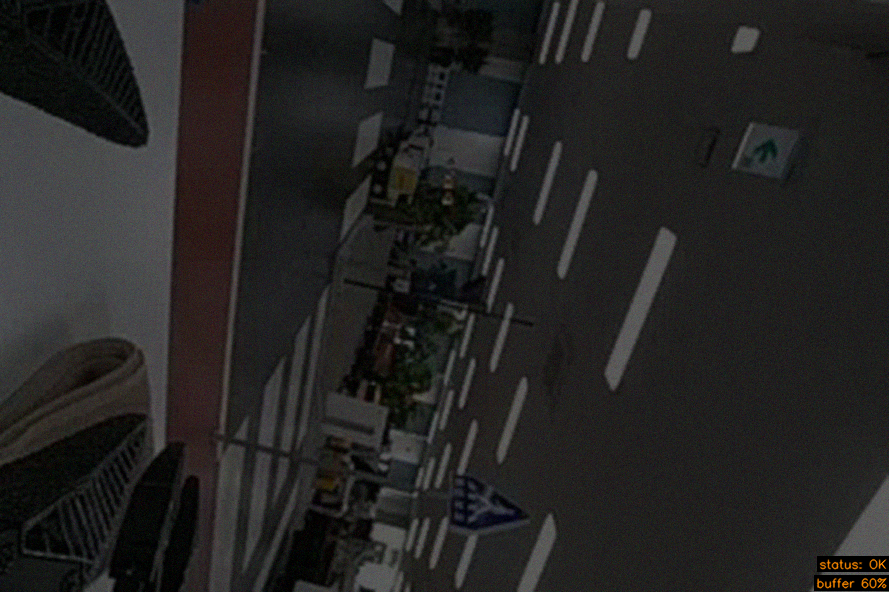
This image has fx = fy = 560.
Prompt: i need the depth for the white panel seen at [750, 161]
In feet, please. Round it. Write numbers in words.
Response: Nine feet.

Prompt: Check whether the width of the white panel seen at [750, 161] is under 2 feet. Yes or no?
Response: Yes.

